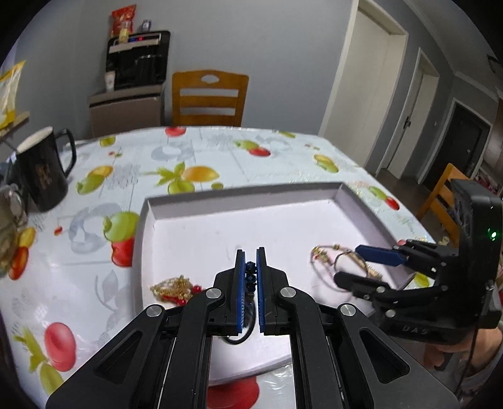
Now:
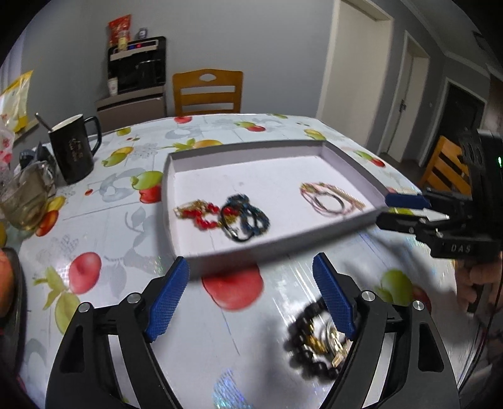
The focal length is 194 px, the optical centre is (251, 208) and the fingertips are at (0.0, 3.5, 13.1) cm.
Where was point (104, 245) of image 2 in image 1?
[76, 318]
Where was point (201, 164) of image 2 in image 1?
[189, 211]
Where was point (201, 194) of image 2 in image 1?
[186, 261]
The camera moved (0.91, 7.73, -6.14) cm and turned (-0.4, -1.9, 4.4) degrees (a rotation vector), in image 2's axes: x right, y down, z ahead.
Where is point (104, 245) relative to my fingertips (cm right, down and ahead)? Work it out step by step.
Match in image 1: (76, 318)
Lens distortion: too large to triangulate
Depth by eye: about 17.2 cm
Right of the camera: about -16.8 cm
Down from the camera: about 4.3 cm
From the fingertips = (right, down, depth) - fingertips = (-16.8, 4.3, 17.2) - (0.0, 3.5, 13.1) = (-16.8, 0.8, 4.1) cm
Between the fingers? no
